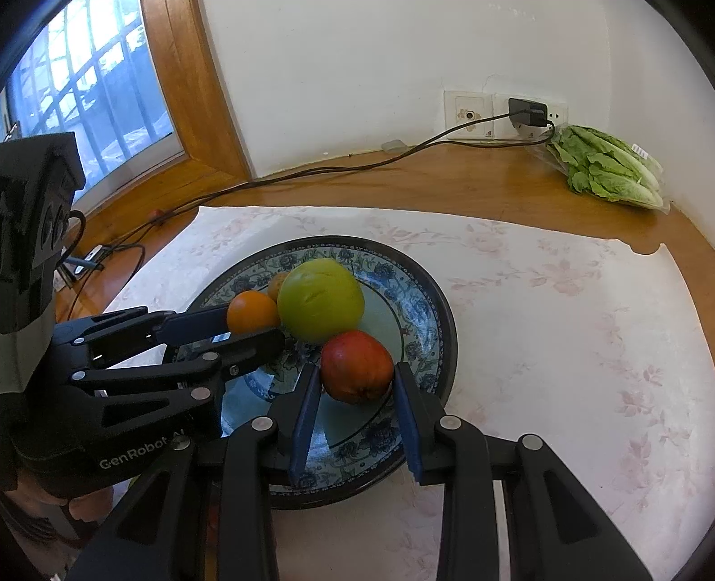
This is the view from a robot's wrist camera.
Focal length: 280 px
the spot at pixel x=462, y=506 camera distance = 4.3 cm
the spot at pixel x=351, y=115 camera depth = 36.8 cm
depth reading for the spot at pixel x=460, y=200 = 26.1 cm
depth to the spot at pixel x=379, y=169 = 35.0 cm
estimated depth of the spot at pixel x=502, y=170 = 30.3 cm
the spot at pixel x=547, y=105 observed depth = 32.8 cm
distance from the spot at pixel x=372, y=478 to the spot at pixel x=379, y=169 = 35.3 cm
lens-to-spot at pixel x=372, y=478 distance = 8.7 cm
